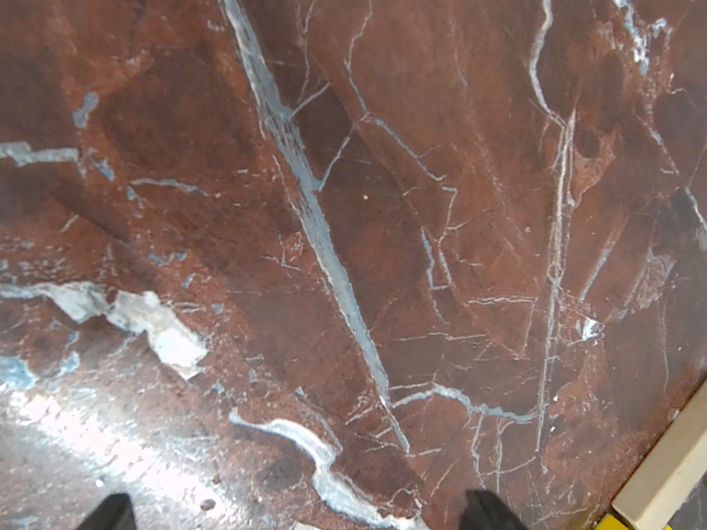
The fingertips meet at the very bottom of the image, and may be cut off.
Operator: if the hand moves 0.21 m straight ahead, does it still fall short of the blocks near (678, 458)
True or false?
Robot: false
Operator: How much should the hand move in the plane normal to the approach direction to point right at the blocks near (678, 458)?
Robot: right: 20.1 cm, then down: 11.3 cm
